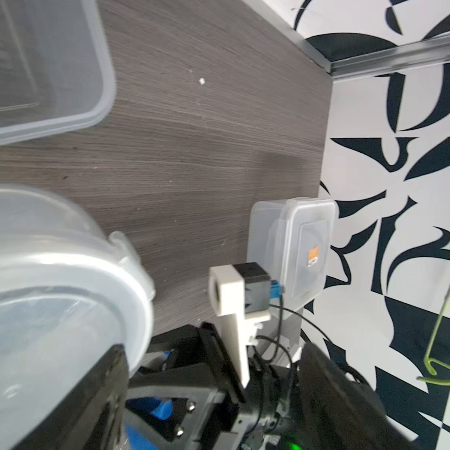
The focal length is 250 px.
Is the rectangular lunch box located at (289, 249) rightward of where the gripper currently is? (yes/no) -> Yes.
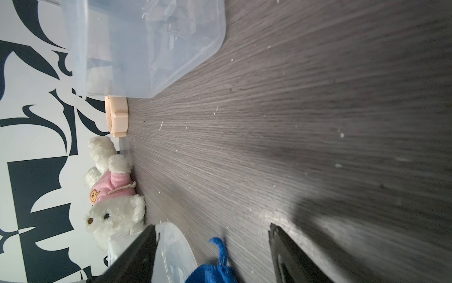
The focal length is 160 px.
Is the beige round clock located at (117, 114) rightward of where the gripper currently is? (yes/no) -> No.
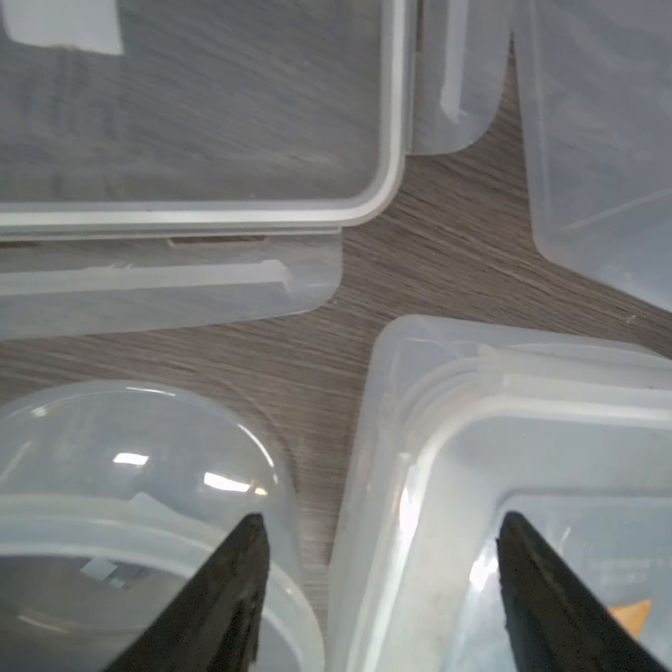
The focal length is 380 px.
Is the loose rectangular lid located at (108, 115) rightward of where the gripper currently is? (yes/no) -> No.
